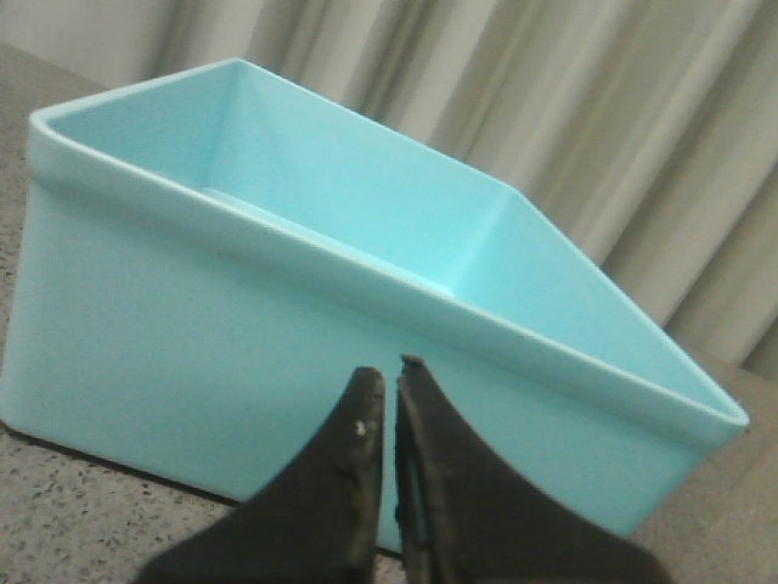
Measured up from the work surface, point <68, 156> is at 10.3 centimetres.
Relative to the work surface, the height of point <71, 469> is 0.0 centimetres.
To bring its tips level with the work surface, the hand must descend 9.7 centimetres.
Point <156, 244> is 8.8 centimetres above the work surface.
